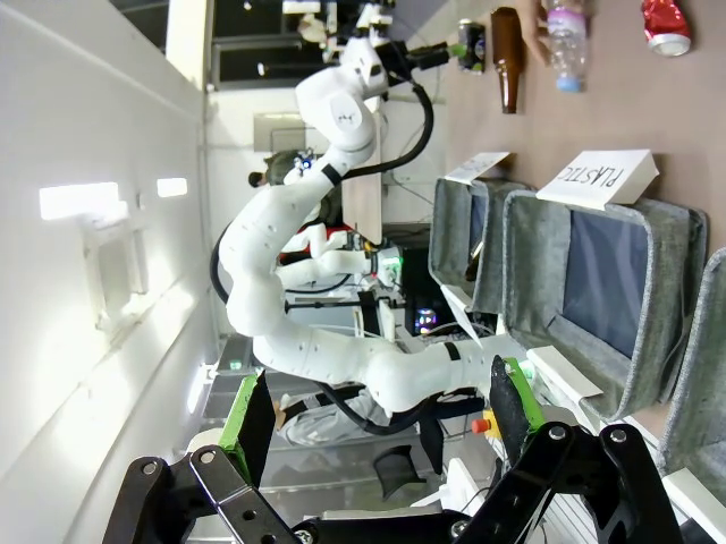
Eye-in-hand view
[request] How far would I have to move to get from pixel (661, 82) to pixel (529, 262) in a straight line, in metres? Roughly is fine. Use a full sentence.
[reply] The real-world distance between pixel (661, 82) and pixel (529, 262) is approximately 0.30 m.
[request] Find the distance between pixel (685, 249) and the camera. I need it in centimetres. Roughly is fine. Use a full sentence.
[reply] Pixel (685, 249) sits 29 cm from the camera.
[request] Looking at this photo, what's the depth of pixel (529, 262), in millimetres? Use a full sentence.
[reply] Along the camera's viewing axis, pixel (529, 262) is 536 mm out.
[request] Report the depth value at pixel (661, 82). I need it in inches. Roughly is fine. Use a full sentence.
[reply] Looking through the camera, pixel (661, 82) is about 12 in away.
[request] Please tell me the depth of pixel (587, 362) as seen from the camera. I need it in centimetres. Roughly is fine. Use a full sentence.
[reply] The camera is separated from pixel (587, 362) by 48 cm.
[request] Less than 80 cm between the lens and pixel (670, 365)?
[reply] yes
